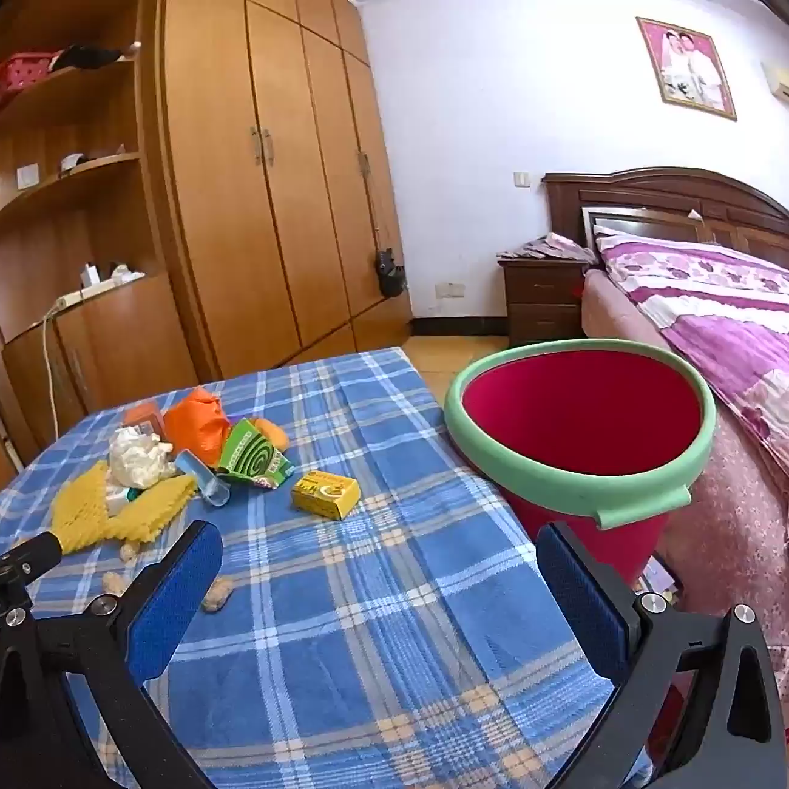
Looking at this picture, how long is the small yellow box in centimetres? Number only.
4.6

Work out how far the nightstand at pixel [544, 291] is from the small yellow box at pixel [325, 494]. I need it in centimetres. Number only.
179.7

